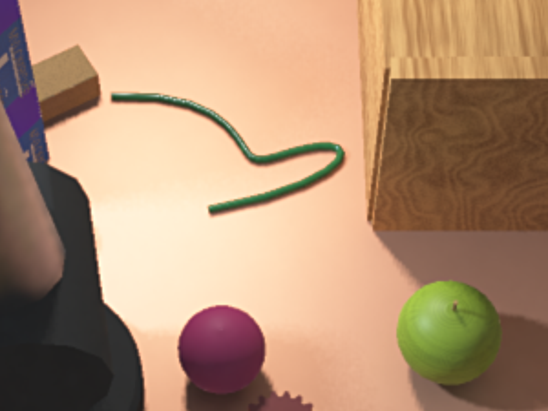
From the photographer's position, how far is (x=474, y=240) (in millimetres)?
1081

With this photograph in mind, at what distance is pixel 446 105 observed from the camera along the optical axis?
958 millimetres

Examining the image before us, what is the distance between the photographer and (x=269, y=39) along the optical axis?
117.2cm

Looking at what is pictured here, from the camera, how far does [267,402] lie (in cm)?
99.6

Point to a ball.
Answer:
[221, 349]
